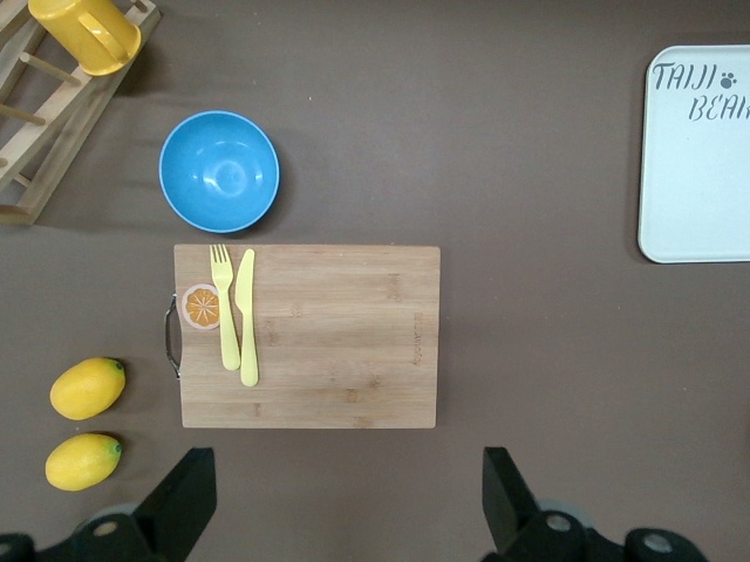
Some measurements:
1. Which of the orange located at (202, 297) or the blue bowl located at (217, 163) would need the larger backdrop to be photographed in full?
the blue bowl
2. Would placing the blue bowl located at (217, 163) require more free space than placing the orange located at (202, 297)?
yes
